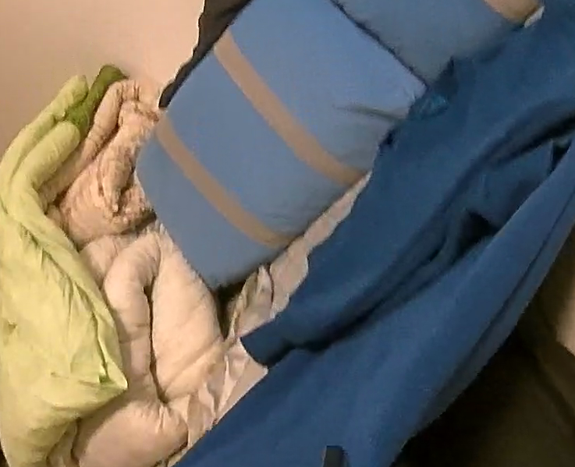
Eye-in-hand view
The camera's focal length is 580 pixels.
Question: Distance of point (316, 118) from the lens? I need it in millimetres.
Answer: 832mm

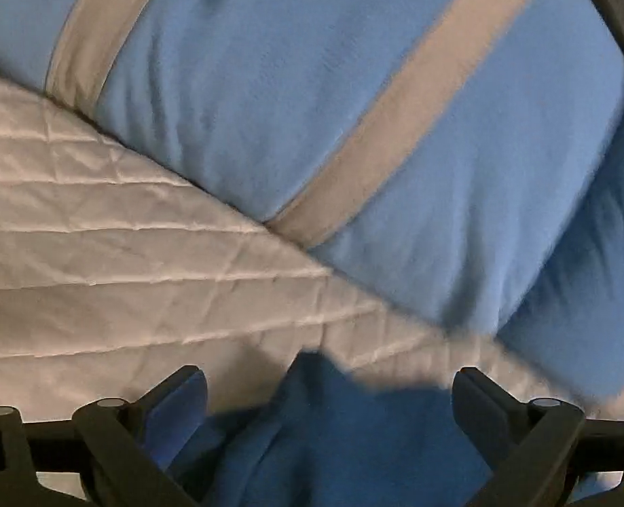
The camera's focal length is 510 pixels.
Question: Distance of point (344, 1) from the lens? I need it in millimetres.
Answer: 283mm

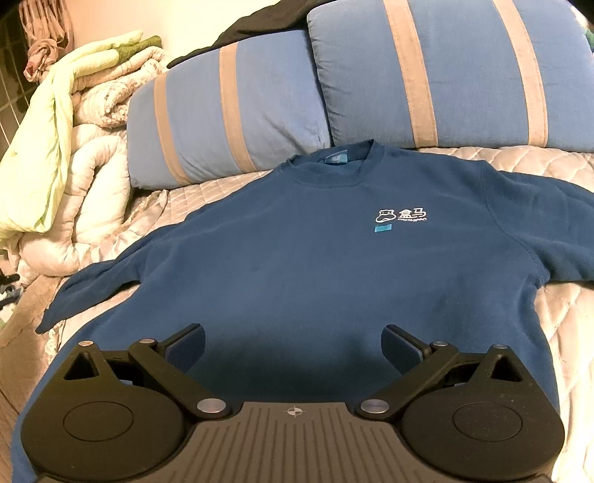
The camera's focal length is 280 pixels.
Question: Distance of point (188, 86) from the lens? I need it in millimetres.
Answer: 509mm

